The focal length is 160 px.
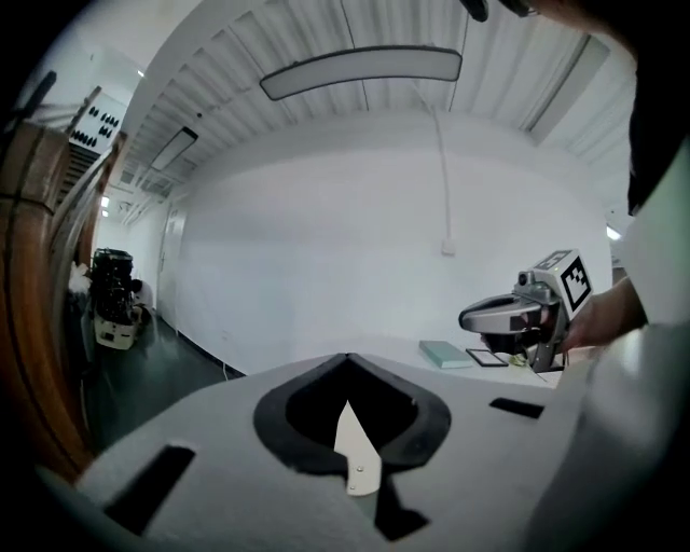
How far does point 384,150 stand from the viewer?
102.7 centimetres

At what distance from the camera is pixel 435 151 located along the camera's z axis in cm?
93.0

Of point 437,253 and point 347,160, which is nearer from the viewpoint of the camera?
point 437,253

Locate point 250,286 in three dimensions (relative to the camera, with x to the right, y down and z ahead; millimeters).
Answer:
(-799, 95, 1252)

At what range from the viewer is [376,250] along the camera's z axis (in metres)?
1.003

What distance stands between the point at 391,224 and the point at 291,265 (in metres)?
0.751

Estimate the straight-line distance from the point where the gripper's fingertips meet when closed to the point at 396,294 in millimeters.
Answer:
901

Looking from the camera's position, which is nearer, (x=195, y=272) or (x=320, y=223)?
(x=320, y=223)

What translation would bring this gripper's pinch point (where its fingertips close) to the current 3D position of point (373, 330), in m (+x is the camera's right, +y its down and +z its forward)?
(0.165, 0.294, 0.868)

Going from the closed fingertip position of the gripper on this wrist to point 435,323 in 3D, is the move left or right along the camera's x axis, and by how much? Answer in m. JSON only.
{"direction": "right", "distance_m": 0.527}

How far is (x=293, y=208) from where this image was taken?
1.183 metres

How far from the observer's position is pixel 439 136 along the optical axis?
3.019ft

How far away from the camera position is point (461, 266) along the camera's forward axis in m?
0.864

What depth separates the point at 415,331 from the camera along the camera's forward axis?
2.992 feet

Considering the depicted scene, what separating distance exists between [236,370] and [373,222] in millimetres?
1792

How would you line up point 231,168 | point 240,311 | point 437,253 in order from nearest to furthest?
1. point 437,253
2. point 240,311
3. point 231,168

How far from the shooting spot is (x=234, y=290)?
51.40 inches

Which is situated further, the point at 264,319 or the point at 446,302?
the point at 264,319

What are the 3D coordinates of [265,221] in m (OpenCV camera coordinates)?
(-0.672, -0.449, 1.250)

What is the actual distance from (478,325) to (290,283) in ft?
3.724

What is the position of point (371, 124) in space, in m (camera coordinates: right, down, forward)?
(0.213, -1.260, 1.065)

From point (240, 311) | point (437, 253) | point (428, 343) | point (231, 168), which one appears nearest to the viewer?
point (428, 343)

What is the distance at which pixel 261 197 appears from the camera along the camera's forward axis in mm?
1286

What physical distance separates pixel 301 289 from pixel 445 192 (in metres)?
1.187

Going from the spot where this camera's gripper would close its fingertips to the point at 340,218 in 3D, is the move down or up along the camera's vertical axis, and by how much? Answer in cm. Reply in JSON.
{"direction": "up", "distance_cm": 44.2}

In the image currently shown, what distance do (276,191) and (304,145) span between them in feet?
1.657

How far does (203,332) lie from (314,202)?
6.075ft
